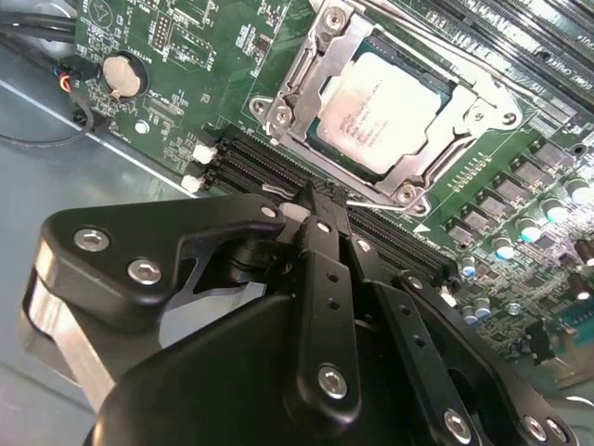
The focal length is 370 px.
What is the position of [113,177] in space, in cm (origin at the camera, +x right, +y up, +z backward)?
(-9.5, 2.3, -19.2)

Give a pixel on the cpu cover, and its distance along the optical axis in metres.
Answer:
(422, 160), 0.164 metres

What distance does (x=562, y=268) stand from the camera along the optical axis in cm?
18.4

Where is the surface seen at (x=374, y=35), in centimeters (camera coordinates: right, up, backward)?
(3.1, 7.2, -14.1)

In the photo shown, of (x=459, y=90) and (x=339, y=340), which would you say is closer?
(x=339, y=340)

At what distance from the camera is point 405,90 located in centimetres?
14.8

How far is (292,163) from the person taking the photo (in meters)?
0.189

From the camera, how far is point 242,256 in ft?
0.351

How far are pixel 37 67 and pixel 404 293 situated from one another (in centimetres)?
23.5

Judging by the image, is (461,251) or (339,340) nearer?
(339,340)

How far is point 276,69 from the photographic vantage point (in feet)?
0.537

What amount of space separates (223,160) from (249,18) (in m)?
0.068

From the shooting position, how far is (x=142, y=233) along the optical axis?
0.255 ft

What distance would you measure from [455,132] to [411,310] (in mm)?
96

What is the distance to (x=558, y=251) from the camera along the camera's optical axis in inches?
7.07

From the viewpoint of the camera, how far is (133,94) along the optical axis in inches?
7.20

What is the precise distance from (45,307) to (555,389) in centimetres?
23.6

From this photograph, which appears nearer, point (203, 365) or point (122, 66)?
point (203, 365)
